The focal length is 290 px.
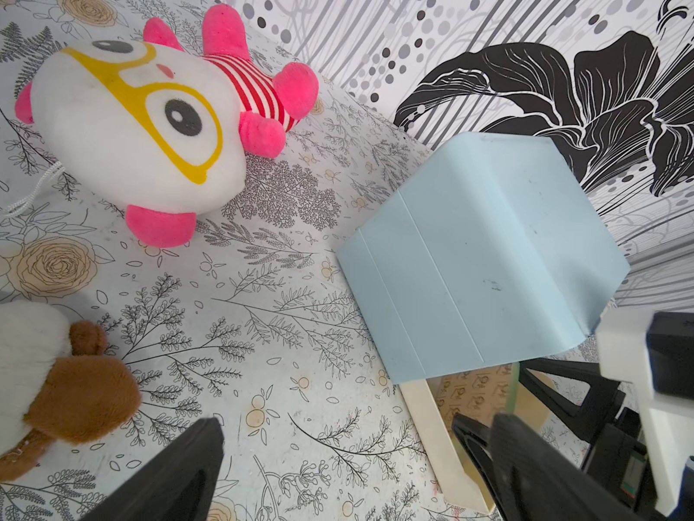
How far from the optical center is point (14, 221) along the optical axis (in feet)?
0.613

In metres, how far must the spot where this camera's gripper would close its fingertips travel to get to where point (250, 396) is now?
0.146

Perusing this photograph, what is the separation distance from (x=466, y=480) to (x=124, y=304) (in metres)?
0.281

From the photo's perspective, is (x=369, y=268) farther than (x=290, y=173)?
No

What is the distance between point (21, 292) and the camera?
0.176 meters

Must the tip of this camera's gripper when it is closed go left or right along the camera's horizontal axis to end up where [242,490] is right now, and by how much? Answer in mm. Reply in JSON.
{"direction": "left", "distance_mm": 70}

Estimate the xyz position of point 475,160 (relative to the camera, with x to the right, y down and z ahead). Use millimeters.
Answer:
(77, -56, 174)

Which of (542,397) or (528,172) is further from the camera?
(542,397)

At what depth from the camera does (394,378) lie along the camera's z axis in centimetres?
26.5

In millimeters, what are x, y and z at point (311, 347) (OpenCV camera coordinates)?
(-30, 71, 252)

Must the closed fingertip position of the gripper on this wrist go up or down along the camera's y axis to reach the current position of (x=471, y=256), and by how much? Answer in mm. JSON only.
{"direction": "up", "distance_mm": 53}

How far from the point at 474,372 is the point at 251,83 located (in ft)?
1.000

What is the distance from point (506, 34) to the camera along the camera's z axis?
369 millimetres

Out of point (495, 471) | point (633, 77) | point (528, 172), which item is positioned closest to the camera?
point (495, 471)

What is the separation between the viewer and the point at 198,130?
192mm

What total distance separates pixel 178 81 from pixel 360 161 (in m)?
0.232

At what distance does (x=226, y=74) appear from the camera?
0.748ft

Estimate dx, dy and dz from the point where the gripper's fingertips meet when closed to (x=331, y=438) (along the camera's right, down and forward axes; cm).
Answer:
(-1.4, 8.0, 13.6)

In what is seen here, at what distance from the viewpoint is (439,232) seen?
19.5 cm

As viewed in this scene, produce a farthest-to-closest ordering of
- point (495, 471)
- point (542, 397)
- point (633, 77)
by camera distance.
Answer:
point (633, 77), point (542, 397), point (495, 471)

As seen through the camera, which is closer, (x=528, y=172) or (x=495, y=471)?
(x=495, y=471)

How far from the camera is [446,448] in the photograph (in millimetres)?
239

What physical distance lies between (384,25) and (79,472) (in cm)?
47.8

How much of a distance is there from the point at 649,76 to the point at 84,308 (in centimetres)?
67.2

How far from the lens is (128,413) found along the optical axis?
16.5 cm

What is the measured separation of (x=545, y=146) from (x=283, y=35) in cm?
34.1

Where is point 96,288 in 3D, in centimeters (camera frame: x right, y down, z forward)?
(-16.4, 1.7, 19.4)
